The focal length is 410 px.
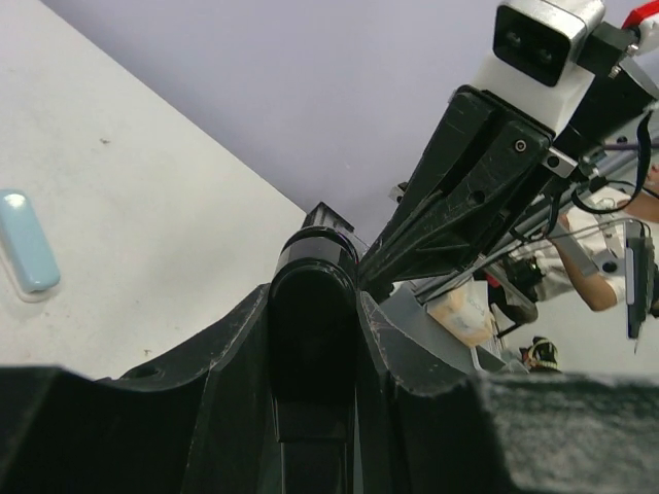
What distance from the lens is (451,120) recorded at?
0.22 metres

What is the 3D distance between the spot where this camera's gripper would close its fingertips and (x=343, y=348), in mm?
61

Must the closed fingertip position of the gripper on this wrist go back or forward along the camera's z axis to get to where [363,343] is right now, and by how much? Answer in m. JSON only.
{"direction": "back", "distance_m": 0.055}

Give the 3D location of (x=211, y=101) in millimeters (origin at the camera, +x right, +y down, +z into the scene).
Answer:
(-211, -273, 733)

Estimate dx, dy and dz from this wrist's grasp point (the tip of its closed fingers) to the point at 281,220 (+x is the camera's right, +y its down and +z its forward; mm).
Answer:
(-77, -72, 577)

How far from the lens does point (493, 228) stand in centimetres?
24.2

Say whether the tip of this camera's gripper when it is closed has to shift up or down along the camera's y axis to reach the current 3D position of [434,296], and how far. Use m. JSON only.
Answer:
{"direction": "down", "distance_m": 0.079}

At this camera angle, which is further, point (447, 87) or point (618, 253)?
point (618, 253)

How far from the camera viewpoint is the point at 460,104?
0.710ft

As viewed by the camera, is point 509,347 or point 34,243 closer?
point 34,243

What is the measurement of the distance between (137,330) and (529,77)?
42.7 centimetres

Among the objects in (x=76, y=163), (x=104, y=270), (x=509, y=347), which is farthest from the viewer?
(x=509, y=347)

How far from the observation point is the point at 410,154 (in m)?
0.74

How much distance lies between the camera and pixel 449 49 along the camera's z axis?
24.71 inches

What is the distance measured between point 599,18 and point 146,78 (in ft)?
2.42

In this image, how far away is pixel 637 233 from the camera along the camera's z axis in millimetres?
569

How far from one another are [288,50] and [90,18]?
13.56 inches

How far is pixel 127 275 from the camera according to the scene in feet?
1.54

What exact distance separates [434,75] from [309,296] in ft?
2.10

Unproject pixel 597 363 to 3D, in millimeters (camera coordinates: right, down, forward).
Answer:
(1468, 609, 2173)

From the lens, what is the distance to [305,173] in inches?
31.28

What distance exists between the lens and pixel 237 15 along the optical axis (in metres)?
0.64

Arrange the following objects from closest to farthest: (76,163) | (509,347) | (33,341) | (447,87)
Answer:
(33,341)
(76,163)
(447,87)
(509,347)

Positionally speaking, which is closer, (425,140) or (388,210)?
(425,140)

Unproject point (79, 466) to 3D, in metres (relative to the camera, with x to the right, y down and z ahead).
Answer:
(-0.018, 0.016, 0.029)

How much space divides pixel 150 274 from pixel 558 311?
265.2cm

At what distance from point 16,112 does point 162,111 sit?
0.22 m
